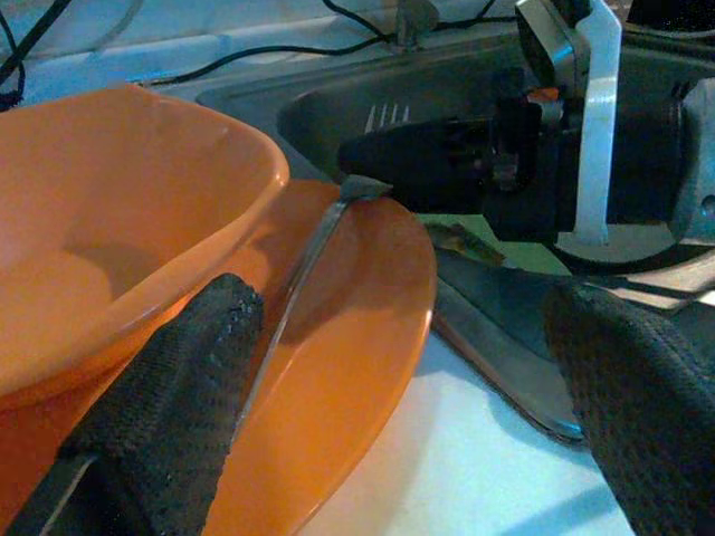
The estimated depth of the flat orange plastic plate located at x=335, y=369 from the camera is 0.158 meters.
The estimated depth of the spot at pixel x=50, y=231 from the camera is 0.208 meters.
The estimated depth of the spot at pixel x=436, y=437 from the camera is 0.150 meters.
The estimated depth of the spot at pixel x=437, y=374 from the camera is 0.168 meters.
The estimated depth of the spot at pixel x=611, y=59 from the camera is 0.152 meters.
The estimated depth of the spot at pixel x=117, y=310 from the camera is 0.107 meters.
